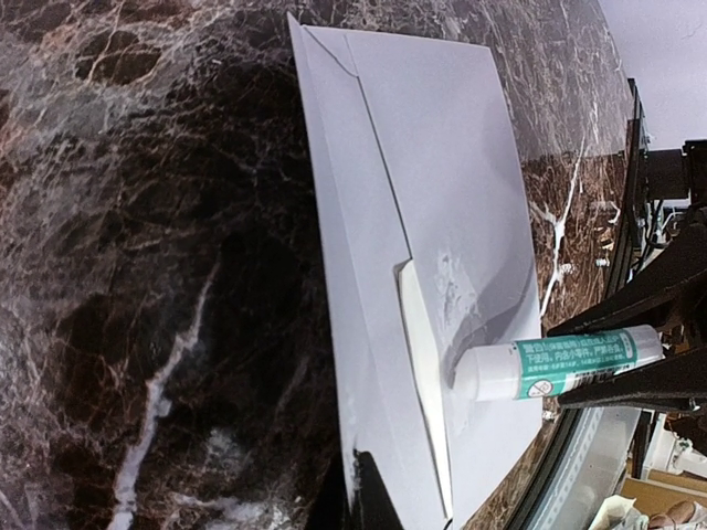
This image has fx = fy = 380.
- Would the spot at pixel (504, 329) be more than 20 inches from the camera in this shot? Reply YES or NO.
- NO
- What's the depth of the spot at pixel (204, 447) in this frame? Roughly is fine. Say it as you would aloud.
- three inches
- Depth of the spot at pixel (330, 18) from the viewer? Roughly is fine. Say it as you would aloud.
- four inches
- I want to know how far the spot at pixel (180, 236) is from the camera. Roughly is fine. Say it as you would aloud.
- three inches
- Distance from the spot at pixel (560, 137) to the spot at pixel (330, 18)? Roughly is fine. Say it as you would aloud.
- seven inches
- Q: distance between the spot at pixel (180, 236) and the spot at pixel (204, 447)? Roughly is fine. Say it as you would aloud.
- two inches
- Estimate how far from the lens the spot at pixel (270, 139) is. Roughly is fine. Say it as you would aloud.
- four inches
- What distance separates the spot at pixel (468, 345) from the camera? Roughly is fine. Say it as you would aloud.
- six inches
